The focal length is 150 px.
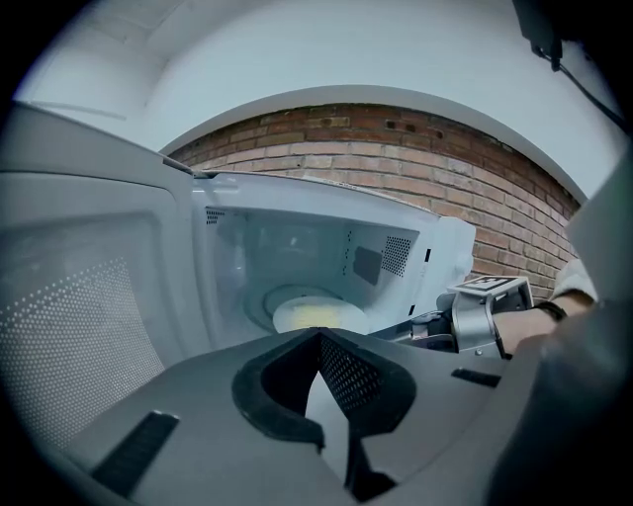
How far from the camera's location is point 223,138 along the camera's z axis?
2.029 ft

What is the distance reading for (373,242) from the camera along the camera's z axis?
0.318 m

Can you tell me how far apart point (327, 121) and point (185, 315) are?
714 millimetres

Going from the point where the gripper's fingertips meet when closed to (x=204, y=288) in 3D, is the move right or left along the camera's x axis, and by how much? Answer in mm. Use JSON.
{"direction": "left", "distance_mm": 127}

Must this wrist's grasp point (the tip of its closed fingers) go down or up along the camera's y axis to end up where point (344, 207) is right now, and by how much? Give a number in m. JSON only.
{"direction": "up", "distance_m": 0.106}

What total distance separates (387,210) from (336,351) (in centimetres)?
16.7

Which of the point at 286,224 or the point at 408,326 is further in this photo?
the point at 286,224

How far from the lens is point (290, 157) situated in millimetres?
546

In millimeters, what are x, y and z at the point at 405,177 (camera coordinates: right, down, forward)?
(311, -272, 446)

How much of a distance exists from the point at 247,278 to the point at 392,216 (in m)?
0.357

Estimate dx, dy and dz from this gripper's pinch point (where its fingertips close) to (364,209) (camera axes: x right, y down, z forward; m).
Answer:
(0.049, -0.107, 0.056)

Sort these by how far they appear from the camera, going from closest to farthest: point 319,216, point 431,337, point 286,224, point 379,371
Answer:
point 379,371 < point 431,337 < point 319,216 < point 286,224

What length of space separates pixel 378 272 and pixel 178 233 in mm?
317

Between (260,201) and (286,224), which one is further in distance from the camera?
(286,224)

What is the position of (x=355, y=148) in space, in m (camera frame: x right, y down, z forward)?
(0.145, -0.391, 0.474)

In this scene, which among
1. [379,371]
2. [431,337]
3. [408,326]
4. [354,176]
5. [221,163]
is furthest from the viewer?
[221,163]

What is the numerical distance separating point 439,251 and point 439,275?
0.132 feet

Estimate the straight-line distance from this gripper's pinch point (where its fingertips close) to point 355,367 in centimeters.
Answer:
4.5

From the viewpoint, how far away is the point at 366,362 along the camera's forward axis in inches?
2.45

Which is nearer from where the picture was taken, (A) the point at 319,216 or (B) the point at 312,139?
(A) the point at 319,216

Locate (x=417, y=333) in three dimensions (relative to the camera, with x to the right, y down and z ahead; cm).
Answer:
(9.2, 7.1, 11.0)

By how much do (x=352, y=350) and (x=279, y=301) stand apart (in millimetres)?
256

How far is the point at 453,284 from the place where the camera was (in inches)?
7.97

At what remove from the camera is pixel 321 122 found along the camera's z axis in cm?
48.3

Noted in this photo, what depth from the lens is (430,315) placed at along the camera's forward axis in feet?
0.389

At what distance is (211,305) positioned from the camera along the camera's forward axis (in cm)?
14.4

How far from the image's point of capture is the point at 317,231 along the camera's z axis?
437 millimetres
